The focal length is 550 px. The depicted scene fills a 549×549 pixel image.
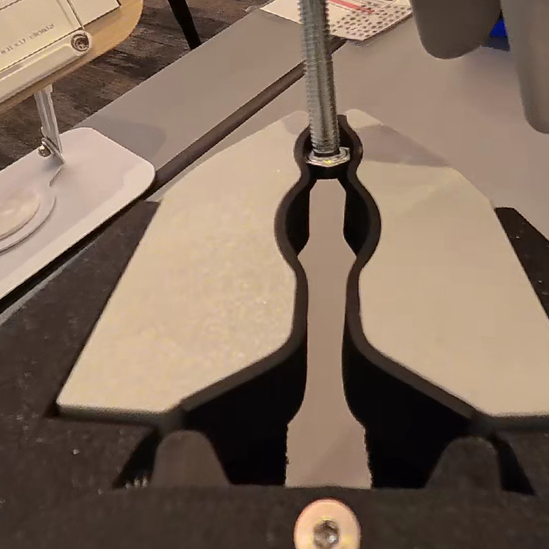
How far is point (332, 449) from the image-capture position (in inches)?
11.63

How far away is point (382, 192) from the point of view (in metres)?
0.097

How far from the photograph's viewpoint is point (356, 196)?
9.9 centimetres

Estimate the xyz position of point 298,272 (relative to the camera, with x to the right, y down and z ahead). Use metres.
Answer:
(0.004, -0.001, 0.084)

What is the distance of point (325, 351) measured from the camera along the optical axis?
32.9 cm

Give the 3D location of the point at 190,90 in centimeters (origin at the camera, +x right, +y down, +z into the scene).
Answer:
(-8.7, -19.9, 56.6)

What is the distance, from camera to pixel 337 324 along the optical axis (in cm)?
33.7

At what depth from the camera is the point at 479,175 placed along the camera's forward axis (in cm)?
37.4

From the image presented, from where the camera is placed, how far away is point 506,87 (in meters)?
0.424

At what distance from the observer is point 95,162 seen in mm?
517

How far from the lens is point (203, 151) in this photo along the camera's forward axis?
489 mm
